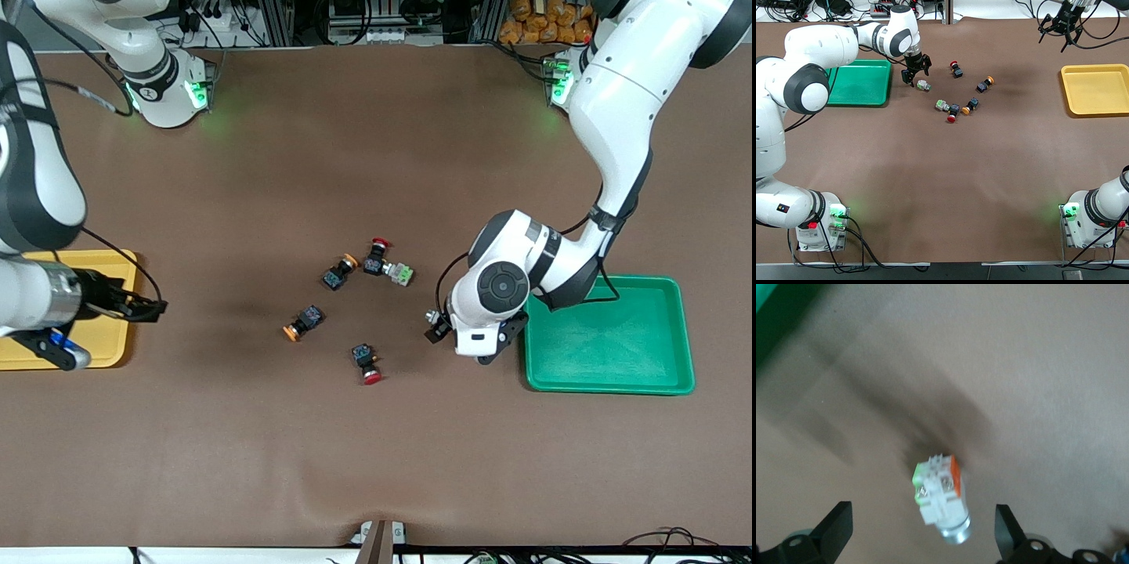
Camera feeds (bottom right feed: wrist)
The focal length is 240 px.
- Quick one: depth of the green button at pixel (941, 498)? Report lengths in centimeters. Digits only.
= 16.2
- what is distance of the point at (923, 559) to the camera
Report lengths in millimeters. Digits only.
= 229
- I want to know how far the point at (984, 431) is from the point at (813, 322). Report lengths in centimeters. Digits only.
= 14.2
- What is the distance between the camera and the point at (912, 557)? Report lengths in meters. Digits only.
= 0.229
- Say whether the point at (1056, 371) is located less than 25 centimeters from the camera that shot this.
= Yep
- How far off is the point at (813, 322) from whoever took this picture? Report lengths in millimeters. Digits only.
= 164
